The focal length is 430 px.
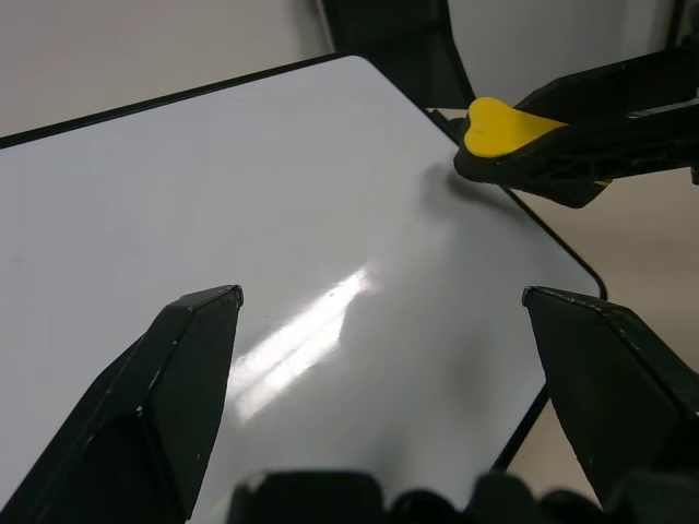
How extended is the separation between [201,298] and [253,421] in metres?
0.059

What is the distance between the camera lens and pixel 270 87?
214mm

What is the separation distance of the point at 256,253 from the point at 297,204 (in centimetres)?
3.2

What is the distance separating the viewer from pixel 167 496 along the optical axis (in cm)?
6.6

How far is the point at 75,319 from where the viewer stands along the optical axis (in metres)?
0.127

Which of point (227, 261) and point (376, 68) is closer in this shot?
point (227, 261)

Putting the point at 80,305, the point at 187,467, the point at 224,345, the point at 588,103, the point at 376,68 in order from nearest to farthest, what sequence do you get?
the point at 187,467, the point at 224,345, the point at 80,305, the point at 588,103, the point at 376,68

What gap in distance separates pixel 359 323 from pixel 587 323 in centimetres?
9.2

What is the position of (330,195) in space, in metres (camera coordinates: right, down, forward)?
(-0.008, -0.031, 0.190)

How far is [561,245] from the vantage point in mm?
230

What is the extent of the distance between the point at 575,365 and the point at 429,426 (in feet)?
0.253

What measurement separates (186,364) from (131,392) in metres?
0.011

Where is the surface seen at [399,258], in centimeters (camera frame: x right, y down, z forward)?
(2.2, -0.4, 18.5)

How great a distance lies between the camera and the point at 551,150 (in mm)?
169

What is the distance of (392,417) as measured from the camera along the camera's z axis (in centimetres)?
14.6

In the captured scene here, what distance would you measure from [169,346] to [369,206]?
0.139 metres

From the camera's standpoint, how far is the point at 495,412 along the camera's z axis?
16.0 centimetres

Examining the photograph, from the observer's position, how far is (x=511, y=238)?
21.9 cm

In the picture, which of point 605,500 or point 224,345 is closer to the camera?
point 605,500

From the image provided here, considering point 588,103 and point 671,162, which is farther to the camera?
point 588,103

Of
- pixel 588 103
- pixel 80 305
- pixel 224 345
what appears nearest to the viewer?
pixel 224 345

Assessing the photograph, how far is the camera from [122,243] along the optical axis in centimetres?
14.4

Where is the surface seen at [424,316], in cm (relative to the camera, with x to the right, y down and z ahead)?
(3.0, 1.9, 17.2)
